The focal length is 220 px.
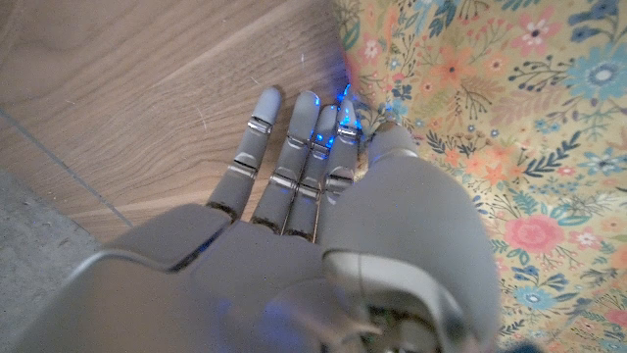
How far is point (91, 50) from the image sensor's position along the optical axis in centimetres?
17.7

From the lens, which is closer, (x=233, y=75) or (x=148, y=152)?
(x=233, y=75)

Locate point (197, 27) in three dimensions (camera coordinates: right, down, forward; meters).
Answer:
(-0.078, -0.093, 0.141)

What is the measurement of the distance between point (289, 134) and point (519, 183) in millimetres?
138

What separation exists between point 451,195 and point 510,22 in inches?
3.74

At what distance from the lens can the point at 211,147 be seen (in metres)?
0.205

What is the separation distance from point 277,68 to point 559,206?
0.611 feet

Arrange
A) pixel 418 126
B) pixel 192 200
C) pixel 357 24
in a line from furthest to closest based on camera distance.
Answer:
pixel 192 200
pixel 418 126
pixel 357 24

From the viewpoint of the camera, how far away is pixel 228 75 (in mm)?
154

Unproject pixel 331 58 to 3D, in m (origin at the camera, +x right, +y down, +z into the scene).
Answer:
(0.008, -0.068, 0.128)

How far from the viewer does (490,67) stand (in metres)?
0.104

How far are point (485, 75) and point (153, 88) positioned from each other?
0.766 feet

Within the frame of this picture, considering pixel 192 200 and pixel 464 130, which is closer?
pixel 464 130

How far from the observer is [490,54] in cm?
10.2

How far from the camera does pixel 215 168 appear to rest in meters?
0.221

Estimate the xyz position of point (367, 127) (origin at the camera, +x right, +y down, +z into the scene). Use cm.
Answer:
(2.6, -2.7, 11.2)

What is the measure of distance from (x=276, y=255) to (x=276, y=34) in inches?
4.73

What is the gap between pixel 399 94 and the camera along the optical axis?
11.5 cm

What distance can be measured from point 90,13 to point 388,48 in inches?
8.29

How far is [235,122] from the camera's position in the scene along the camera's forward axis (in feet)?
0.582

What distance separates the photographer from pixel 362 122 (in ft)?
0.372

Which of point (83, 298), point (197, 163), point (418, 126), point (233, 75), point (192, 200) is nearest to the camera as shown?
point (83, 298)

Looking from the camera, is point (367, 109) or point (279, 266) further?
point (367, 109)
